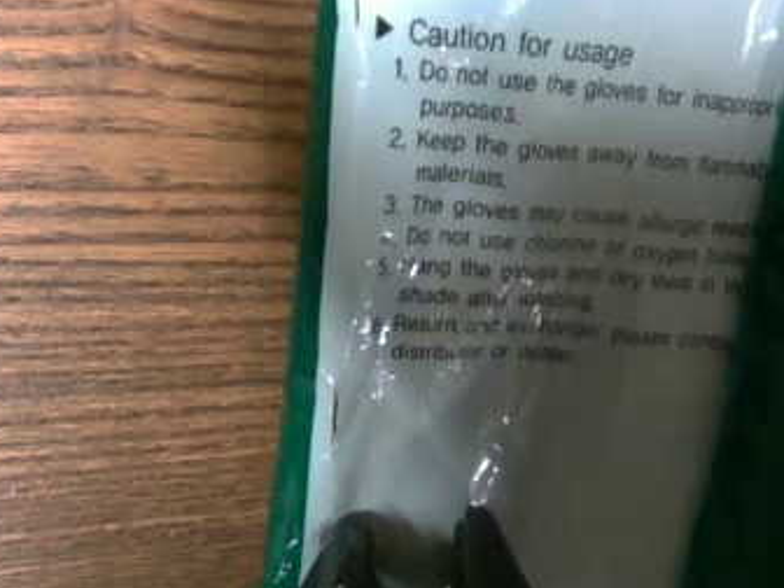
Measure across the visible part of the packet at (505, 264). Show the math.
Actual size ≈ 5.4 cm
Edge pixels: (305, 247), (740, 286)
Size in the image = sqrt((740 - 305)^2 + (286 - 247)^2) = 437 px
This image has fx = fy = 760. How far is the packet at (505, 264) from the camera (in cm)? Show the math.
Distance = focal length * actual size / size in the image = 760 * 5.4 / 437 = 9.4 cm
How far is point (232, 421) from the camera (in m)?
0.09
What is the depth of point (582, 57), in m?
0.09
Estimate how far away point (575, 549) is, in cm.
10.3
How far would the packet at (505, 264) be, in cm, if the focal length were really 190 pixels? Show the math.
Distance = focal length * actual size / size in the image = 190 * 5.4 / 437 = 2.3 cm
